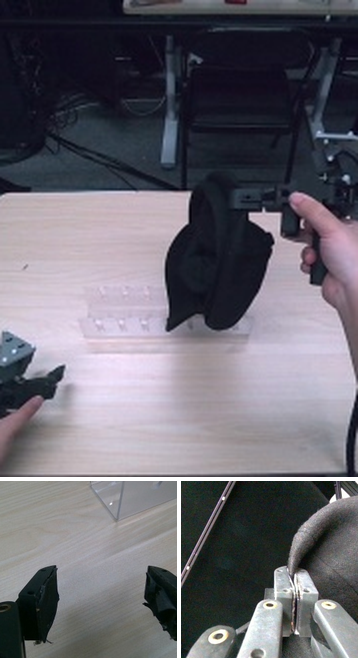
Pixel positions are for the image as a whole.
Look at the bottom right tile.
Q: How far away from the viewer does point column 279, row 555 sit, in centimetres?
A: 135.9 cm
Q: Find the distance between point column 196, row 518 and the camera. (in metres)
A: 1.098 m
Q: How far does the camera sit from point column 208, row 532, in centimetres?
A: 111.2 cm
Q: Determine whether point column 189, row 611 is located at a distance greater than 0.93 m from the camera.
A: yes
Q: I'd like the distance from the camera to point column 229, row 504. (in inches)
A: 45.3 in
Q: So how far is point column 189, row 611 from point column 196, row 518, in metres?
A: 0.689 m
